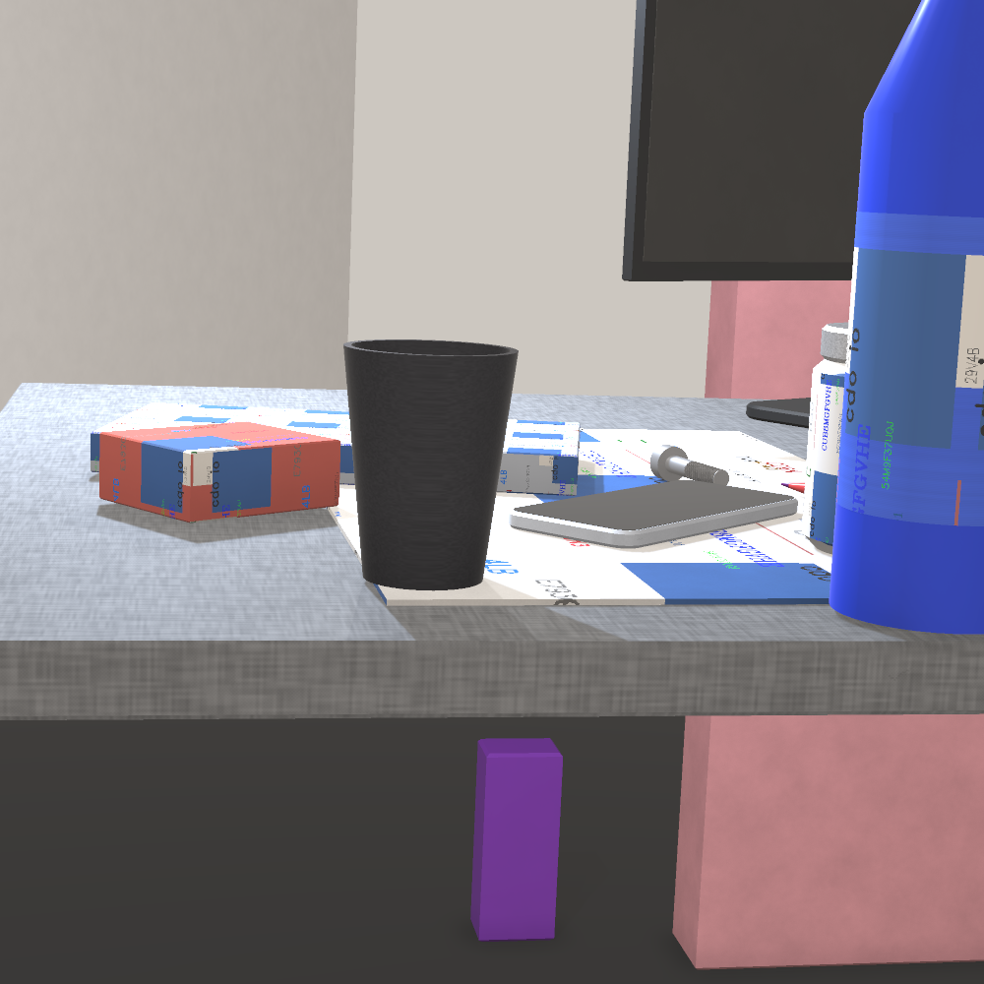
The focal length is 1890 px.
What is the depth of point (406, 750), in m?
3.13
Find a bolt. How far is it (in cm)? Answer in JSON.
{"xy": [680, 467], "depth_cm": 99.7}
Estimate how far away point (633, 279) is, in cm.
112.7
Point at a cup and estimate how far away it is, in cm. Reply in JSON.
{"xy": [427, 457], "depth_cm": 70.8}
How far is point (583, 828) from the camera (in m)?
2.79
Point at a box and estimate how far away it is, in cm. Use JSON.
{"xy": [218, 470], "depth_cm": 84.5}
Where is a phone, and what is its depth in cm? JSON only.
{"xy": [652, 513], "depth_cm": 86.7}
